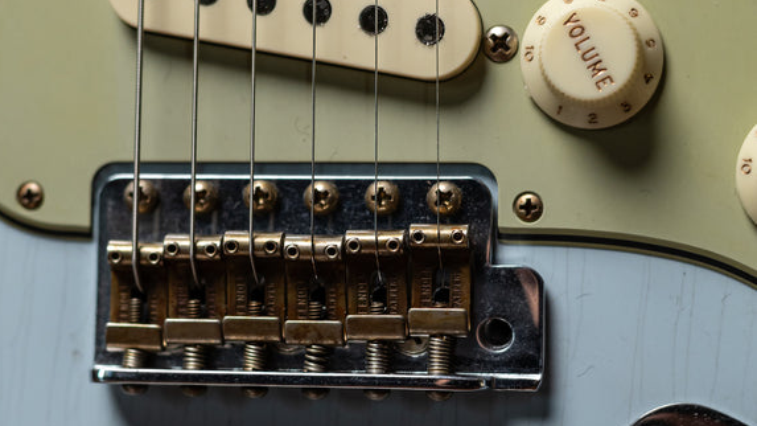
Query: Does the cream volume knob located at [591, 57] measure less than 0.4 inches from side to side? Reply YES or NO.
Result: NO
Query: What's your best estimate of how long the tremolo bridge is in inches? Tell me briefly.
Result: Roughly 3.2 inches.
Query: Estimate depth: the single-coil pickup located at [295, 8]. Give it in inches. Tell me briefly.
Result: 11.2 inches from the camera.
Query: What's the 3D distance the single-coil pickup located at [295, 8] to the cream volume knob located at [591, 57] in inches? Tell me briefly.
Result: approx 2.2 inches
